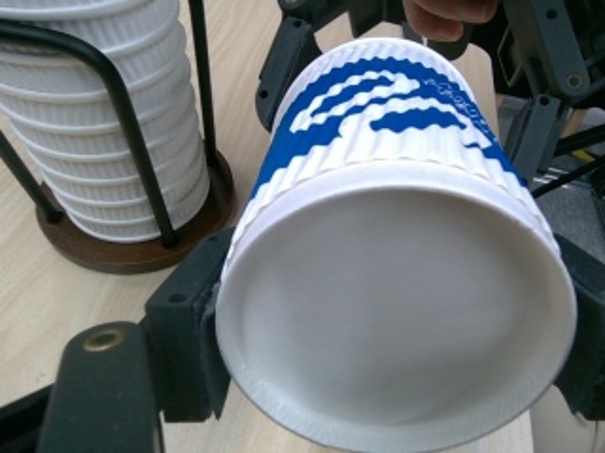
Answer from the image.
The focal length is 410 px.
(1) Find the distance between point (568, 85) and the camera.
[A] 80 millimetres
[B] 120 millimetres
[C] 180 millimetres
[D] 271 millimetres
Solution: B
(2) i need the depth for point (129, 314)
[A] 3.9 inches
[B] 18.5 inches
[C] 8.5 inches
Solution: C
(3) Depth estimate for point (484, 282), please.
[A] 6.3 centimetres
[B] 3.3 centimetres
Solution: A
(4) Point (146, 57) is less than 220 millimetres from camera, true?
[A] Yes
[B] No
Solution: A
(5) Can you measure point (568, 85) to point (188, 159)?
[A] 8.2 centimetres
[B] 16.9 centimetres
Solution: B
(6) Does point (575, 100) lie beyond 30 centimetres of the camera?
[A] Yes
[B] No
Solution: B
